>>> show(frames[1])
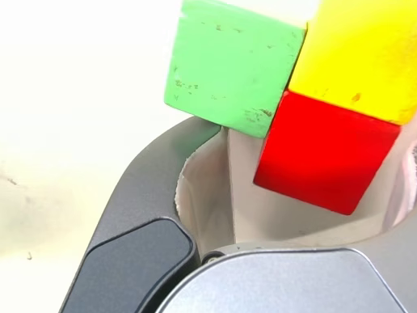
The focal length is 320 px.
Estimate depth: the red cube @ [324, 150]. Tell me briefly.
Estimated at 10 cm.
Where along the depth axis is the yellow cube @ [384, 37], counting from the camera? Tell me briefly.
8 cm from the camera.
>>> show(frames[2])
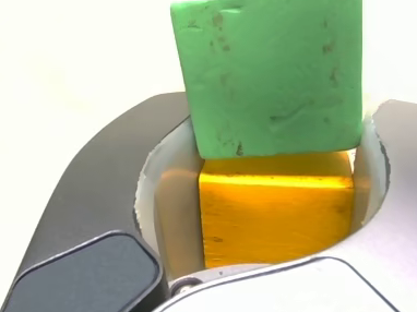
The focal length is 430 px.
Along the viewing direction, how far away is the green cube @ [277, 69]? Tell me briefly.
9 cm.
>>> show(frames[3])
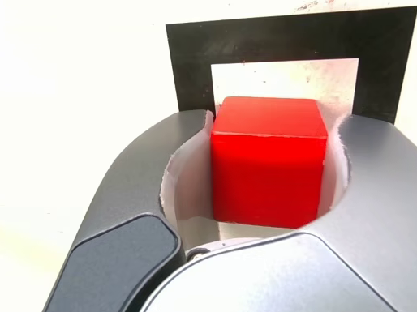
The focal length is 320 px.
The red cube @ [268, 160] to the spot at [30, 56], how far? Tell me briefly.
It's about 13 cm.
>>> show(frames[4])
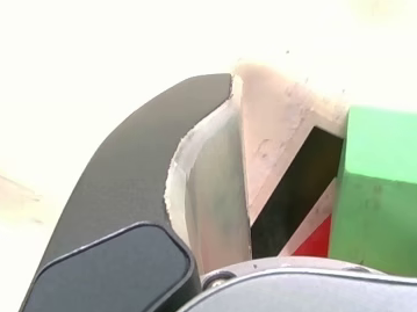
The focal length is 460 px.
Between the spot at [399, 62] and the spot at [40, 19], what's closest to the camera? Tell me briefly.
Going with the spot at [399, 62].
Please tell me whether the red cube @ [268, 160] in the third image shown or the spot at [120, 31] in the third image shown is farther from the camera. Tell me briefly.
Farther: the spot at [120, 31] in the third image shown
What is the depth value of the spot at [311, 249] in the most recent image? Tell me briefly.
That's 21 cm.
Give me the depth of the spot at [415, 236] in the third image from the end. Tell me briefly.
Roughly 7 cm.
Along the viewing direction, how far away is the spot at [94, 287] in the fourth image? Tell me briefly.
Roughly 7 cm from the viewpoint.
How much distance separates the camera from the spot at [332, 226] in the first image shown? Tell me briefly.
17 cm or so.
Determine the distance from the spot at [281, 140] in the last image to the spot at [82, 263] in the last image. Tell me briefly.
Roughly 12 cm in a straight line.
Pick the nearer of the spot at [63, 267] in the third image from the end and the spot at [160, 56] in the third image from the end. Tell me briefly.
Closer: the spot at [63, 267] in the third image from the end
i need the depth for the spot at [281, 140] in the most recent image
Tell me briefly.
About 18 cm.
